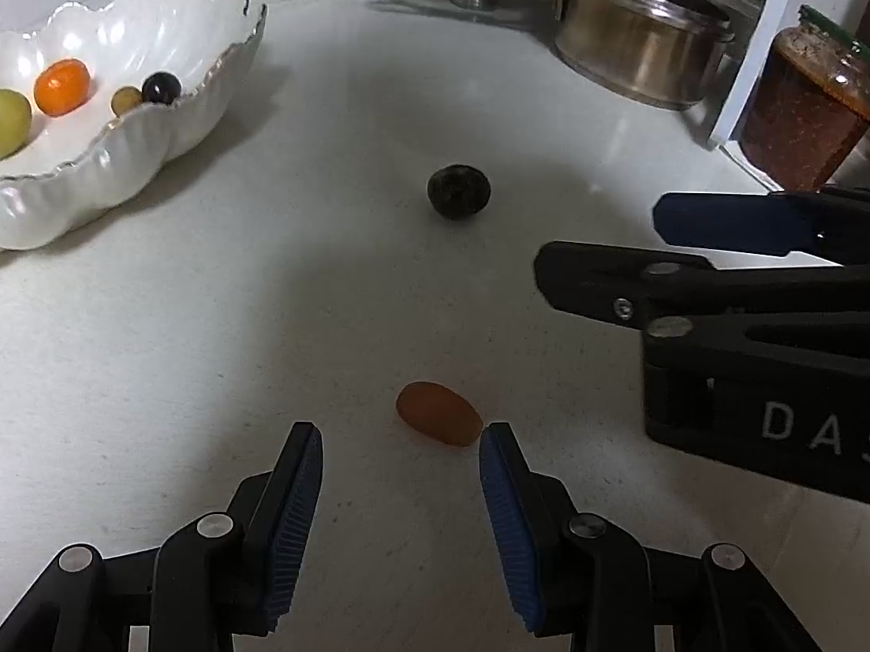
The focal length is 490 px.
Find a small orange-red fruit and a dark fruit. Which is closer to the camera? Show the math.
Small orange-red fruit: pixel (438, 413), depth ≈ 15.6 cm
Dark fruit: pixel (459, 191), depth ≈ 21.4 cm
Comparison: 15.6 < 21.4
Answer: small orange-red fruit
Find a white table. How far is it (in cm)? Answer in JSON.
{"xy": [11, 407], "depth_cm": 14.9}
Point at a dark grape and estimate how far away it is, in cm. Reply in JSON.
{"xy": [160, 88], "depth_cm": 24.9}
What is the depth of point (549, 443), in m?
0.163
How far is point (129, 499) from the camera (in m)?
0.137
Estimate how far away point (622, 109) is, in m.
0.328
